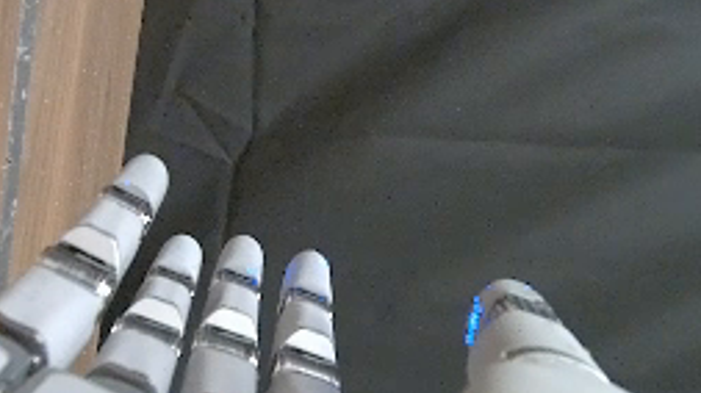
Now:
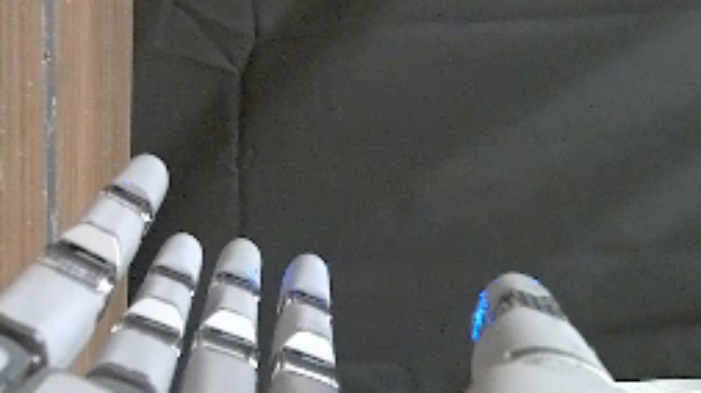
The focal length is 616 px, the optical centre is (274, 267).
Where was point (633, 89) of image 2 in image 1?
[626, 223]
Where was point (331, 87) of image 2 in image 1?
[323, 187]
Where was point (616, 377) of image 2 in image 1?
out of view
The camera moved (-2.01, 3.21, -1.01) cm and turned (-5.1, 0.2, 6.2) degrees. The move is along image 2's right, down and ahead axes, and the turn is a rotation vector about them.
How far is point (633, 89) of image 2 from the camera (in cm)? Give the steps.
Match in image 1: (626, 223)
Lens distortion: small, but non-square pixels can throw off triangulation
Depth ≈ 61.3 cm
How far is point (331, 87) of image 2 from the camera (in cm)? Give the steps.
Match in image 1: (323, 187)
Lens distortion: small, but non-square pixels can throw off triangulation
Depth ≈ 57.9 cm
